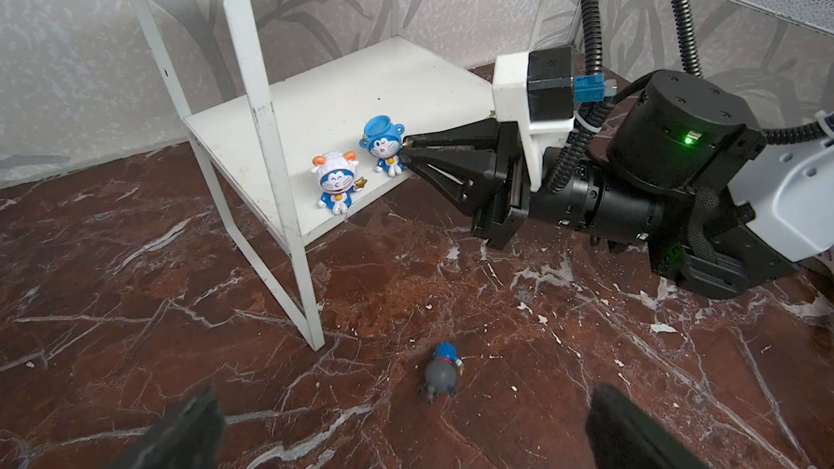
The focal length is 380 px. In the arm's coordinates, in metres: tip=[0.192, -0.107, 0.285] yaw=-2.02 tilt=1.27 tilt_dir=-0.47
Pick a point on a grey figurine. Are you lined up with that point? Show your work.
Grey figurine: pixel (442, 374)
Going straight down, the gripper lands: below the image
Error right in the image ≈ 0.050 m
Error up in the image ≈ 0.112 m
Image right, in the arm's axes = (cos(yaw), sin(yaw)) = (cos(-2.02), sin(-2.02)) = (-0.434, -0.901)
Image up, in the arm's axes = (-sin(yaw), cos(yaw)) = (0.901, -0.434)
Move = error right × image right + error up × image up = 0.050 × (-0.434, -0.901) + 0.112 × (0.901, -0.434) = (0.079, -0.094) m
Target = tip + move = (0.192, -0.107) + (0.079, -0.094) = (0.271, -0.201) m
Length of the move = √(0.079² + (-0.094)²) = 0.123 m
Lined up (within 0.02 m)? 0.123 ≥ 0.02, so no
